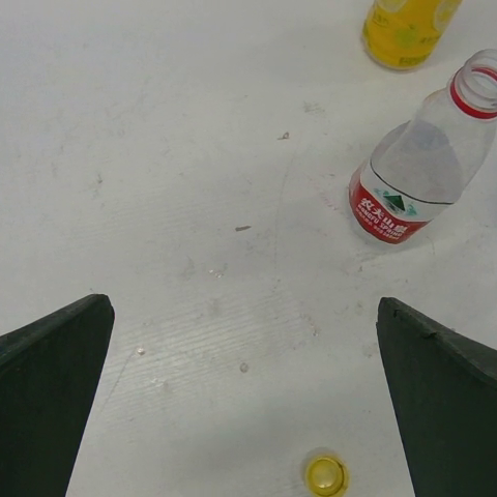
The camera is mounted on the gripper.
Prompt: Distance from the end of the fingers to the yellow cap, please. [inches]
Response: 8.7

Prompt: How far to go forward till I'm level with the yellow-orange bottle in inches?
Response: 11.8

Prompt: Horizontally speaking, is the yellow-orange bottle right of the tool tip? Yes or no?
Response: Yes

